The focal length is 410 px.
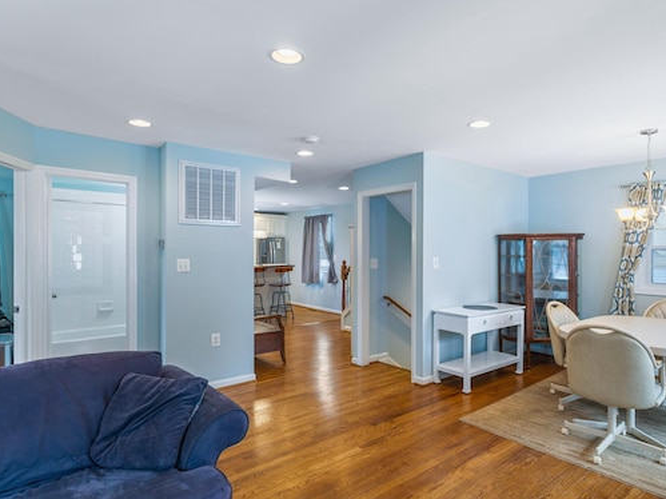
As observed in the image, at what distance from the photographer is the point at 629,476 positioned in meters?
2.22

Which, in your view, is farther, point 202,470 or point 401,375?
point 401,375

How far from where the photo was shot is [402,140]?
12.0ft

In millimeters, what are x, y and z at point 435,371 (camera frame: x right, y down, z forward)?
(1072, 1269, 4098)

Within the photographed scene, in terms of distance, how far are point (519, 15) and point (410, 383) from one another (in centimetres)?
339

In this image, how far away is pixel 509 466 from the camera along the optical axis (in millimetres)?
2433

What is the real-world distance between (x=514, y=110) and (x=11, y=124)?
3.66 metres

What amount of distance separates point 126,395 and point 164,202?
231 cm

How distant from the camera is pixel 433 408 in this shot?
3403mm

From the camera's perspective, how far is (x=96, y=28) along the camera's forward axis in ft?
6.47

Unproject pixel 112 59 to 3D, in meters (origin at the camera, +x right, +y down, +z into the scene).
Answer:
(-1.14, -0.99, 2.27)

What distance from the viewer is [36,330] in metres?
3.58

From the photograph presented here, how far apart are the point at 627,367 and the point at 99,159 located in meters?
4.42

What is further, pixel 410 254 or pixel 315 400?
pixel 410 254

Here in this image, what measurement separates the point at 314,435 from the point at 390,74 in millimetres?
2488

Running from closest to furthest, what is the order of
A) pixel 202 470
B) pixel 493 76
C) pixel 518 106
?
pixel 202 470
pixel 493 76
pixel 518 106

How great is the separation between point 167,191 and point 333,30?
2560 millimetres

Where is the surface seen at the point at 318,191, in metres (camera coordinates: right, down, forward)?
(-0.22, -0.97, 6.91)

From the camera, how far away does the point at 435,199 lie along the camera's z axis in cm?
414

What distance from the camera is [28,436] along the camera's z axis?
1.77 meters

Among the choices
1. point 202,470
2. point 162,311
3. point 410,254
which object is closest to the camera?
point 202,470

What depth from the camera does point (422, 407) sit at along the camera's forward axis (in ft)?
11.3

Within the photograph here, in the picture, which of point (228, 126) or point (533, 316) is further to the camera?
point (533, 316)
